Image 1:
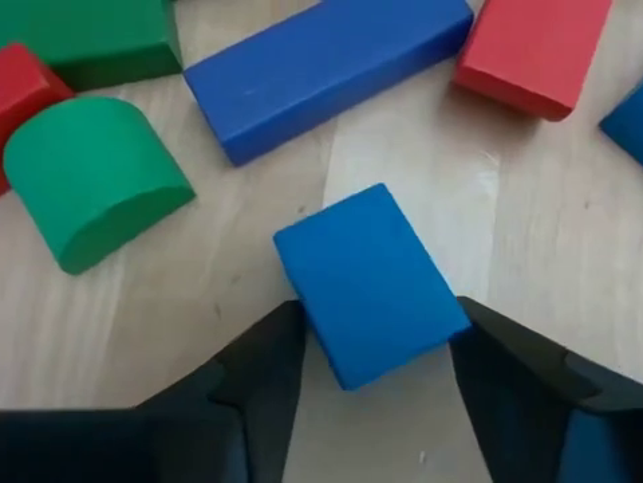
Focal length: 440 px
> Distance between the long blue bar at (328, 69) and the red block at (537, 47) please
0.051 meters
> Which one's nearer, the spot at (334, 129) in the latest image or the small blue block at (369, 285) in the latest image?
The small blue block at (369, 285) in the latest image
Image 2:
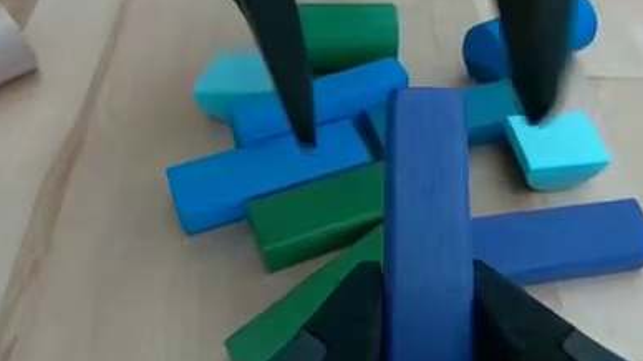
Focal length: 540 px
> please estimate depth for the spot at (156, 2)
0.295 meters
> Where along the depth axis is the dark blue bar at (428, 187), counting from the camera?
0.093 meters
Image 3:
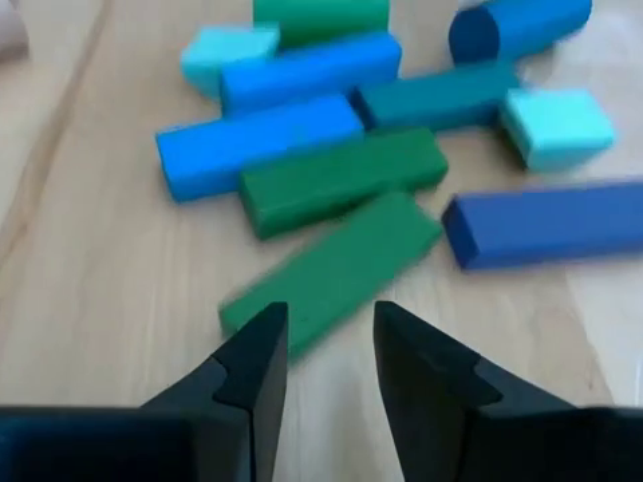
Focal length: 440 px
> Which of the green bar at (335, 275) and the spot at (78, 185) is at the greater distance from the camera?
The spot at (78, 185)
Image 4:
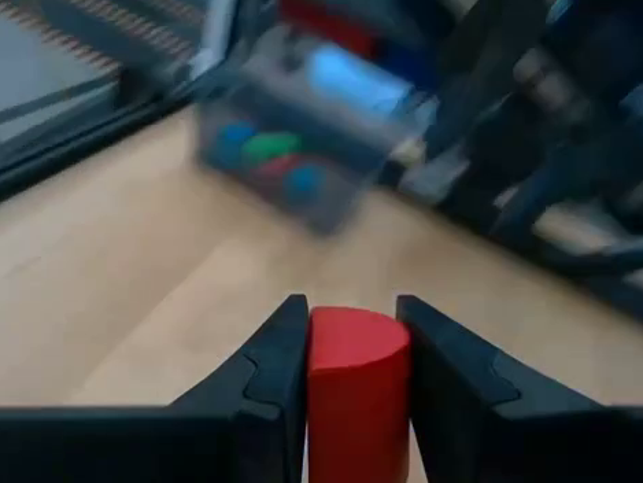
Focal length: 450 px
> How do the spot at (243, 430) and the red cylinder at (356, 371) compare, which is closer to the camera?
The spot at (243, 430)
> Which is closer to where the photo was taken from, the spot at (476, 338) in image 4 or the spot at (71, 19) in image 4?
The spot at (476, 338) in image 4
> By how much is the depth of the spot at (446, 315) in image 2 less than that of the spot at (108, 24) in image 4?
2.362 meters
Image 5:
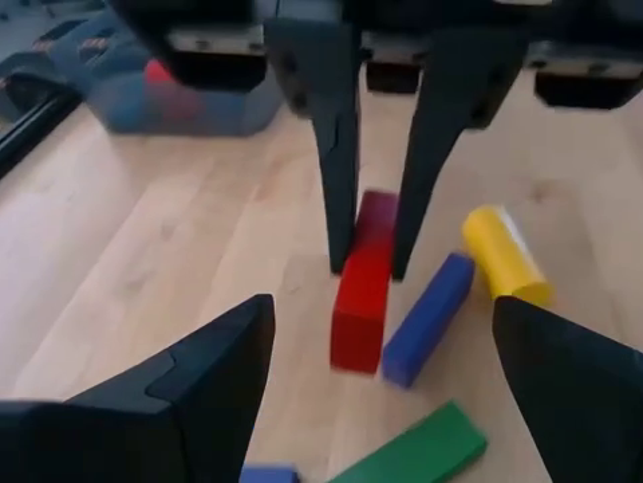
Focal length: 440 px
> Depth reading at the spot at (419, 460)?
0.178 meters
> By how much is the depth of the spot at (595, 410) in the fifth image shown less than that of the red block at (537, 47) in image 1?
0.036 meters
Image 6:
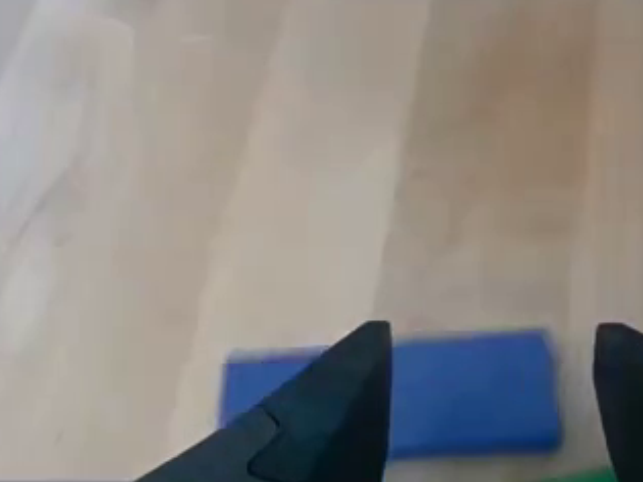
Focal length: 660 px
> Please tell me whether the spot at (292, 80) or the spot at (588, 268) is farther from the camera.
The spot at (292, 80)
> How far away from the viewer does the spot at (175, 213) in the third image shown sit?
0.153 meters
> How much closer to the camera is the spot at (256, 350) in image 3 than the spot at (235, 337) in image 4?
0.262 meters
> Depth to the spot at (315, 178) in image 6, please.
0.184 meters
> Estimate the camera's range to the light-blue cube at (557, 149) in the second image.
0.208 meters
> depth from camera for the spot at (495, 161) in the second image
0.227 meters
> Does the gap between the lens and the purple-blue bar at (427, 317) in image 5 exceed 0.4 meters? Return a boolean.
False
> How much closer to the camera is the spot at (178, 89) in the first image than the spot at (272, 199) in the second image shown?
0.075 meters
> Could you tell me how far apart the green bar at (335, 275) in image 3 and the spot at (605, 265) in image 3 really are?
0.100 meters
